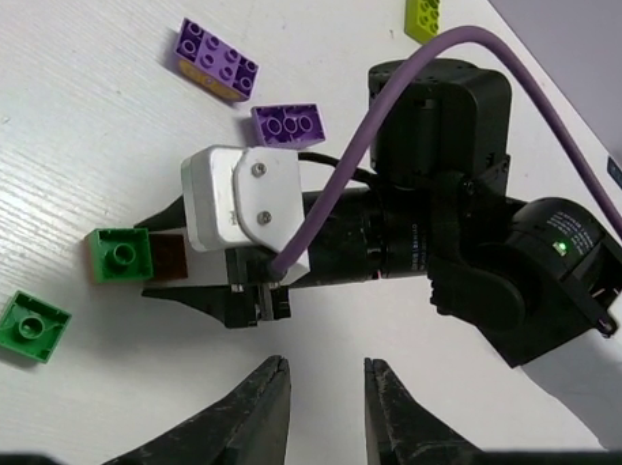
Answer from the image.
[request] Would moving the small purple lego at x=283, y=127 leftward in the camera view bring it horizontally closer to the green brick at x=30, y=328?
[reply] yes
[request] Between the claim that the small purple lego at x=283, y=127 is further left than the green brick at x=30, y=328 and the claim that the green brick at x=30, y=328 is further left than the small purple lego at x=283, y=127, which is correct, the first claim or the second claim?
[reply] the second claim
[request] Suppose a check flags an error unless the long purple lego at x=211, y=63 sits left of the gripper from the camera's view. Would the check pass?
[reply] yes
